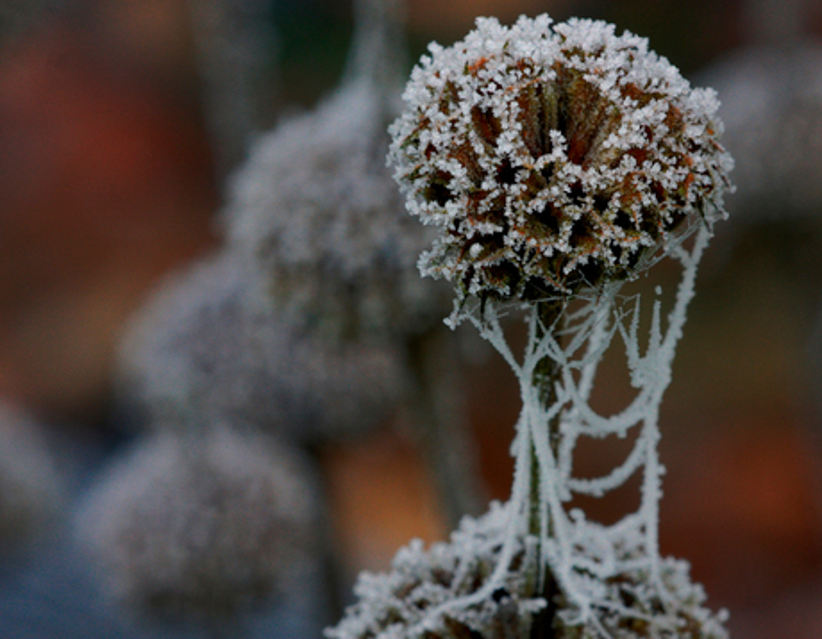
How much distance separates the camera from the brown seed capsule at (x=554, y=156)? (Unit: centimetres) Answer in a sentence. The depth is 16.0 cm.
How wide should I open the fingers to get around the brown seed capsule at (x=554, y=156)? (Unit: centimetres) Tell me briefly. About 3.8 cm across.
